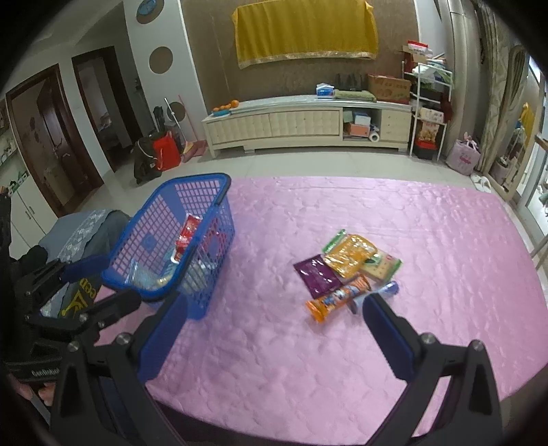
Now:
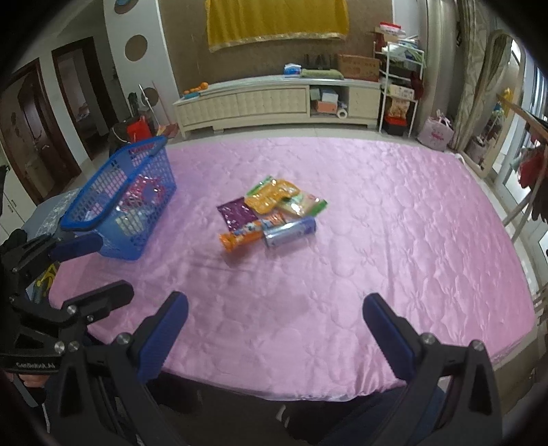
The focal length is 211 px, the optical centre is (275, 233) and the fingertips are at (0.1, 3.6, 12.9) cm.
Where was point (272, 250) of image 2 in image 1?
[358, 316]
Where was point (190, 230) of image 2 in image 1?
[264, 289]
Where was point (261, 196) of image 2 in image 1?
[342, 256]
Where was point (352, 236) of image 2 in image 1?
[425, 298]
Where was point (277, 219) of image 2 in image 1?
[363, 284]
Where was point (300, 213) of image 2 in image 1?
[381, 276]
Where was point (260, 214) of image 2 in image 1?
[346, 279]
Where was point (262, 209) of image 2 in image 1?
[347, 273]
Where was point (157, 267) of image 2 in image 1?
[230, 331]
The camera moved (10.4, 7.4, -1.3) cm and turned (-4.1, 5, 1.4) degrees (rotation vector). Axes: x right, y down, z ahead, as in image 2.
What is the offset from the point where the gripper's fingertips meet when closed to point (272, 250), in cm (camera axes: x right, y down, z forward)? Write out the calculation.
Match in image 1: (358, 316)
Lens distortion: too large to triangulate
Depth by eye ~ 30.7 cm
Right of the camera = (x - centre x) * depth / focal length = (272 - 275) * 30.7 / 211 = -0.4 cm
Down from the camera = (y - centre y) * depth / focal length = (250 - 233) * 30.7 / 211 = 2.5 cm
From the fingertips = (right, down, depth) - fingertips = (-0.4, 2.5, 30.7) - (0.1, 3.6, 12.9) = (-0.5, -1.1, 17.8) cm
If I closed now, would that point be between the fingertips? no
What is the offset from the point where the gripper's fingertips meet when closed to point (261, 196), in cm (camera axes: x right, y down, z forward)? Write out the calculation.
Match in image 1: (342, 256)
Lens distortion: small
With the camera's turn undone = (342, 256) rotated by (4.1, -5, -1.4) degrees = (322, 239)
Parallax in x = 322 - 261 = 61 px
Pixels from centre = 322 - 275 = 47 px
Depth = (focal length * move right - pixels from centre * move ahead) / parallax = (211 * 10.4 - 47 * (-1.3)) / 61 = (2194.4 - (-61.1)) / 61 = 2255.5 / 61 = 37.0 cm
Right of the camera = (x - centre x) * depth / focal length = (261 - 275) * 37.0 / 211 = -2.5 cm
Down from the camera = (y - centre y) * depth / focal length = (196 - 233) * 37.0 / 211 = -6.5 cm
From the fingertips = (right, down, depth) - fingertips = (-2.5, -6.5, 37.0) - (0.1, 3.6, 12.9) = (-2.6, -10.1, 24.1) cm
If I closed now, would that point be between the fingertips? no
